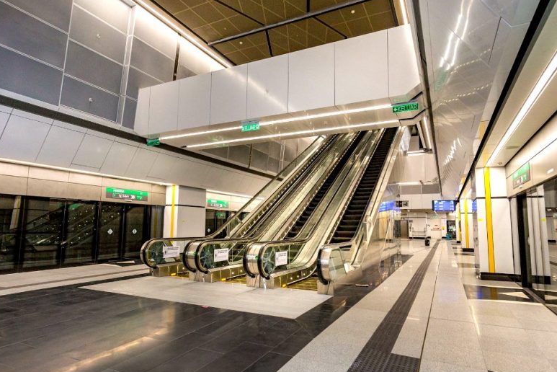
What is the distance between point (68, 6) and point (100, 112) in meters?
2.71

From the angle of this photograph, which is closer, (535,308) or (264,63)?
(535,308)

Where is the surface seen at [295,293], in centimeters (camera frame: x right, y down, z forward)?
(34, 216, 656)

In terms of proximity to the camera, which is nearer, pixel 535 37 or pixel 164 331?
pixel 535 37

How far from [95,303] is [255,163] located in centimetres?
1059

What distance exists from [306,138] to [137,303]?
15.5m

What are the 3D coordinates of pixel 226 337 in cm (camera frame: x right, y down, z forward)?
(-63, 183, 398)

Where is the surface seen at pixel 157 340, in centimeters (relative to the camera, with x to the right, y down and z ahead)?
(-140, 180, 383)

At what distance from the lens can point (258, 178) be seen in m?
16.1

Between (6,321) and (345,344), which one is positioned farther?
(6,321)

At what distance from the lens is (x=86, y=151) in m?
9.46

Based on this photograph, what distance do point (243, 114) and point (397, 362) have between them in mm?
6671

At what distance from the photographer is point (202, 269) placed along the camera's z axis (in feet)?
25.9

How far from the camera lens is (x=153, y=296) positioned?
6.16 metres

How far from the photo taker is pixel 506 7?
2.75m

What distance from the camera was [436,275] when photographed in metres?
9.20

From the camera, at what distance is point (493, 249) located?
842 centimetres

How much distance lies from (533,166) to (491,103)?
2.13m

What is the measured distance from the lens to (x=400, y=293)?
6.58 meters

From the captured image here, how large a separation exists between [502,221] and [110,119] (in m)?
11.1

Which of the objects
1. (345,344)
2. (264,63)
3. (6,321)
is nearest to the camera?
(345,344)

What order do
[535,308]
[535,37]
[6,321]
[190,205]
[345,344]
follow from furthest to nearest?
[190,205], [535,308], [6,321], [345,344], [535,37]

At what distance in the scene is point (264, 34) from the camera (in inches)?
473
